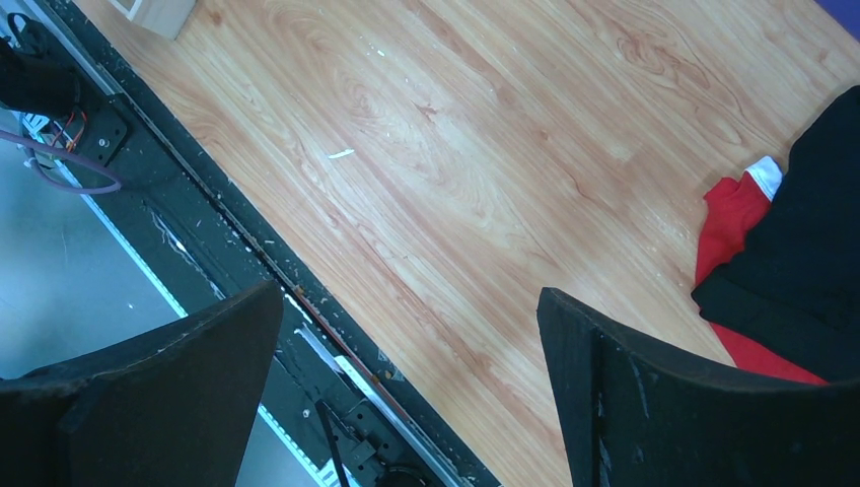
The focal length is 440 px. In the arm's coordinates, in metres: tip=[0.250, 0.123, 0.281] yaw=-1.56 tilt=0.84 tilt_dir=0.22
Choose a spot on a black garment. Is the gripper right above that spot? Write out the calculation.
Black garment: at (811, 233)
Going straight down, the gripper lands at: (488, 242)
Gap right in the image ~ 0.233 m
Gap up in the image ~ 0.009 m
Image right, in the arm's axes = (cos(yaw), sin(yaw)) = (cos(-1.56), sin(-1.56)) = (0.011, -1.000)
Image up, in the arm's axes = (-sin(yaw), cos(yaw)) = (1.000, 0.011)
Move = gap right * image right + gap up * image up = 0.233 * (0.011, -1.000) + 0.009 * (1.000, 0.011) = (0.012, -0.233) m
Target = tip + move = (0.250, 0.123) + (0.012, -0.233) = (0.262, -0.110) m
Distance to move = sqrt(0.012**2 + (-0.233)**2) = 0.233 m
Lined up (within 0.02 m)? 0.233 >= 0.02, so no
